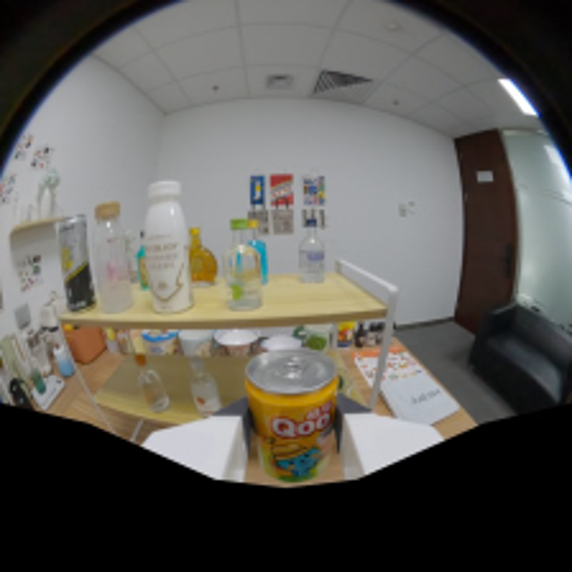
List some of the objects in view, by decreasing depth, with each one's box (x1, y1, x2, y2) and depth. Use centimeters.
- white bowl: [260, 335, 301, 350], 73.4 cm
- white bowl: [214, 329, 260, 347], 70.1 cm
- white book: [355, 350, 460, 424], 46.5 cm
- amber glass bottle: [189, 227, 217, 286], 32.5 cm
- clear glass liquor bottle: [299, 220, 324, 283], 32.2 cm
- blue glass bottle: [248, 220, 268, 283], 31.9 cm
- clear glass liquor bottle: [135, 352, 171, 414], 25.5 cm
- glass bottle with green cap: [225, 220, 263, 312], 22.0 cm
- clear bottle with tan cap: [92, 202, 133, 314], 20.7 cm
- white plastic bottle: [146, 181, 194, 314], 20.3 cm

